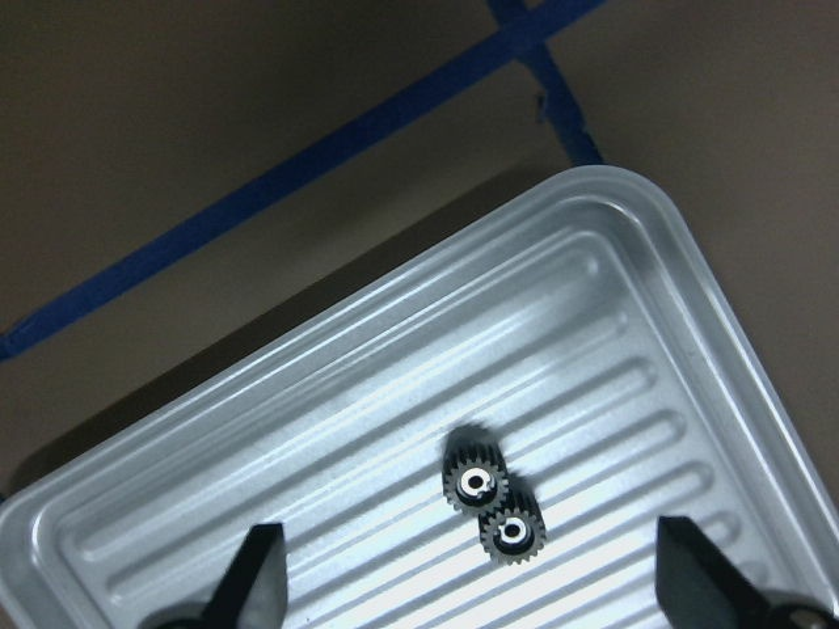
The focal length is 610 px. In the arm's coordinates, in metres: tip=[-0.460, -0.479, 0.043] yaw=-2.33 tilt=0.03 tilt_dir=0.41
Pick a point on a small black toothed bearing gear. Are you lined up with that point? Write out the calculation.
Small black toothed bearing gear: pixel (476, 484)
Where the gripper would land: (462, 482)
Gap right in the picture ≈ 0.004 m
Gap up in the picture ≈ -0.002 m
Picture right, in the arm's axes = (cos(yaw), sin(yaw)) = (cos(-2.33), sin(-2.33)) = (-0.688, -0.725)
Picture up, in the arm's axes = (-sin(yaw), cos(yaw)) = (0.725, -0.688)
Move = gap right · picture right + gap up · picture up = 0.004 · (-0.688, -0.725) + (-0.002) · (0.725, -0.688) = (-0.004, -0.002) m
Goal = tip + move = (-0.460, -0.479) + (-0.004, -0.002) = (-0.464, -0.481) m
Length of the move = √((-0.004)² + (-0.002)²) = 0.004 m
Lined up (within 0.02 m)? 0.004 < 0.02, so yes
